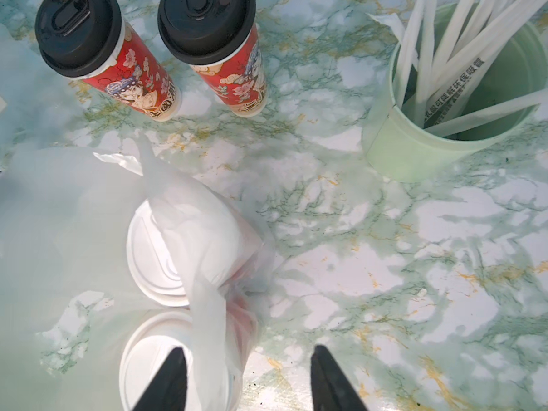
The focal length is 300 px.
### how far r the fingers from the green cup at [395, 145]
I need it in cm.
About 24.4 cm.

